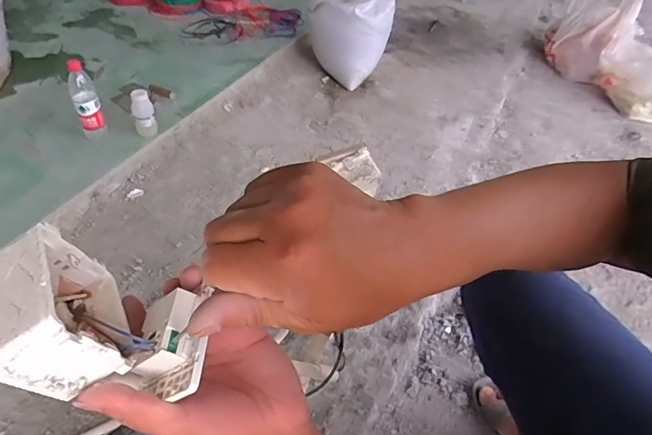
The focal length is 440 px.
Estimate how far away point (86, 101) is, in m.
1.176
